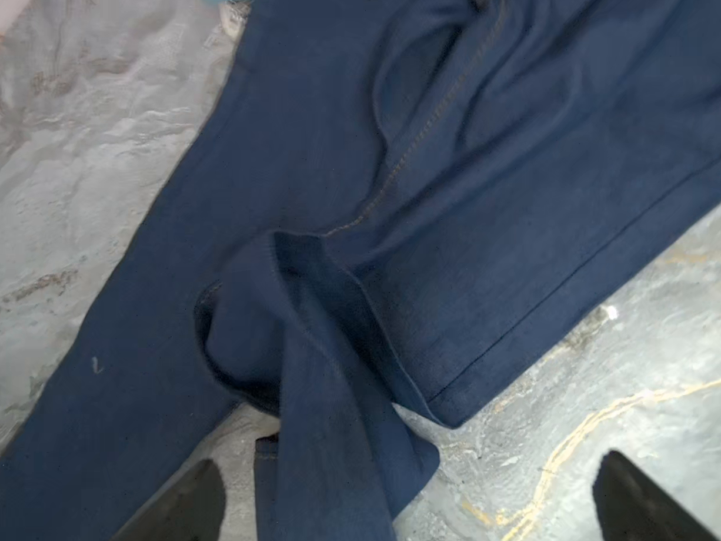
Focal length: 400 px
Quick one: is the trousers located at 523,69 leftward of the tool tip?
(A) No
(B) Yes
A
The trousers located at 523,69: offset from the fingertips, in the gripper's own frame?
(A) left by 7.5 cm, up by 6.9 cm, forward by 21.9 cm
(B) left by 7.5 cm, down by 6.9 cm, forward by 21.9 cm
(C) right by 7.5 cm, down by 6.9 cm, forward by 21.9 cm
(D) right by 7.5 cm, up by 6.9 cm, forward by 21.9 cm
D
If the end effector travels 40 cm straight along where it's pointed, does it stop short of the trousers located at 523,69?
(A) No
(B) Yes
A
